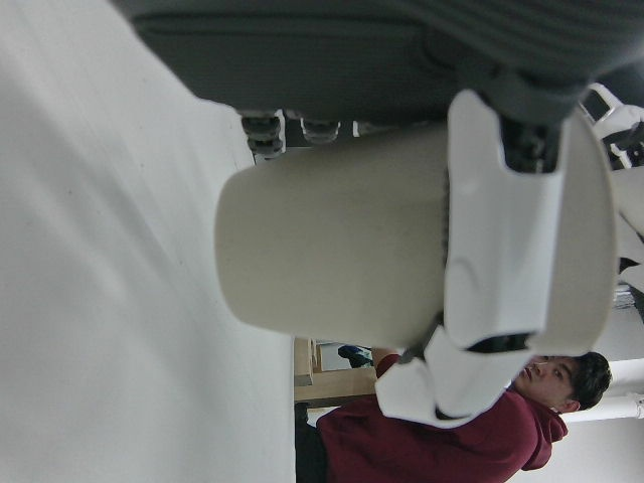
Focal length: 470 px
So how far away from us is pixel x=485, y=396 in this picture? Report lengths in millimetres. ~98 millimetres
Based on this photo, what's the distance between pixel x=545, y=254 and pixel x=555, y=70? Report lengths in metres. ~0.031 metres
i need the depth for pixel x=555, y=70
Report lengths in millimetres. ~63 millimetres
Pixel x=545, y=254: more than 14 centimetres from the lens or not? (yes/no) no
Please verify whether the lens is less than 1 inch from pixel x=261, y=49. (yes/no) no
